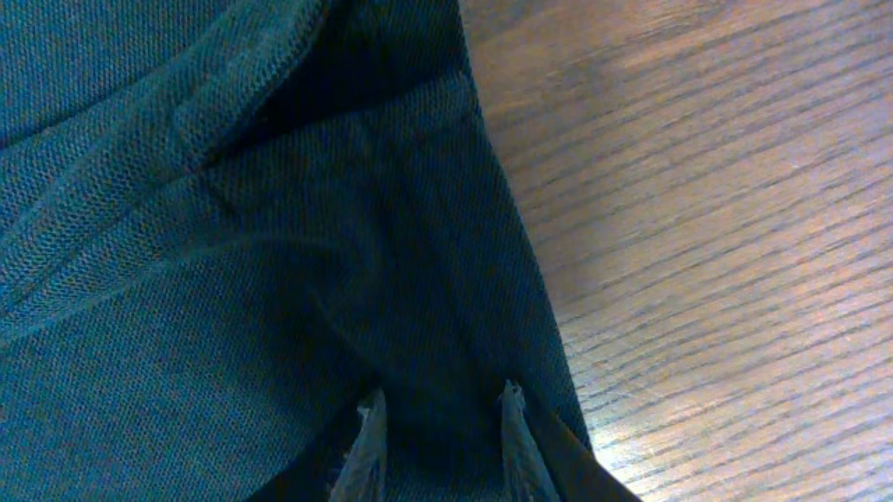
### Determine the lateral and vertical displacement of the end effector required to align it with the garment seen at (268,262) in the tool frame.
1.4 inches left, 1.2 inches up

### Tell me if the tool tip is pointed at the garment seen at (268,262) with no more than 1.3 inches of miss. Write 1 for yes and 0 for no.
0

